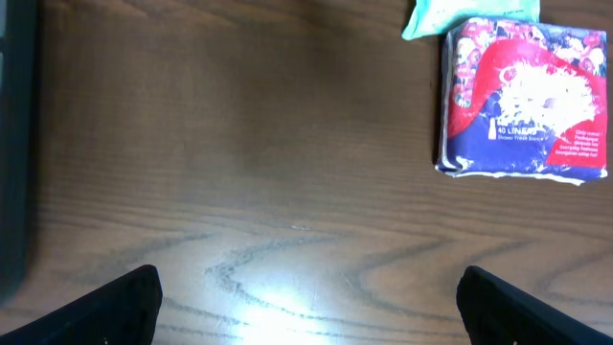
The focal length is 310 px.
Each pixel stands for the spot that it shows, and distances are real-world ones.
[request] Could you work out the distance between the spot at pixel [162, 201] and the spot at pixel [97, 248]?
[reply] 0.065 m
[request] Say the depth of the spot at pixel [97, 248].
[reply] 0.256 m
[request] what depth is the spot at pixel [82, 74] at
[reply] 0.255 m
[request] Camera-to-spot at pixel [485, 145] range?
[reply] 0.250 m
